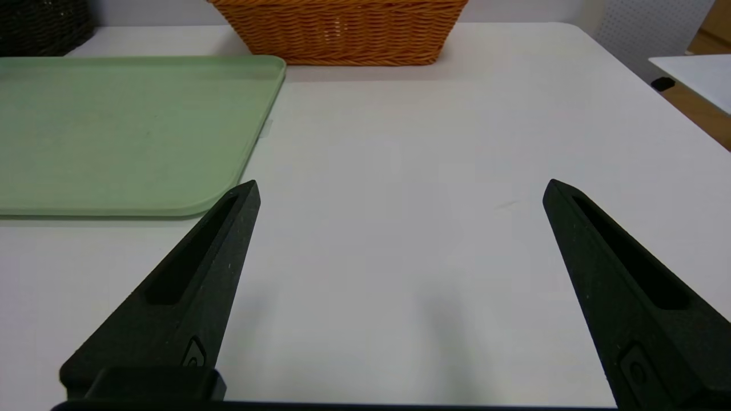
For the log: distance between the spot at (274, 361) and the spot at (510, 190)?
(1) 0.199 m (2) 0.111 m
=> (1) 0.199 m
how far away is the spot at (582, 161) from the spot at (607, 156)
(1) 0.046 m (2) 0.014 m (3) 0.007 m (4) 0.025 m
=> (4) 0.025 m
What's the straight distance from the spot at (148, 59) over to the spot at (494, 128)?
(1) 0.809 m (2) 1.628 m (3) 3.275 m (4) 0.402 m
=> (4) 0.402 m
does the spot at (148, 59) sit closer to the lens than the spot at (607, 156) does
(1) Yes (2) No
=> (2) No
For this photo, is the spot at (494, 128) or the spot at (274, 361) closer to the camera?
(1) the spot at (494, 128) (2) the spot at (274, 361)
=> (2) the spot at (274, 361)
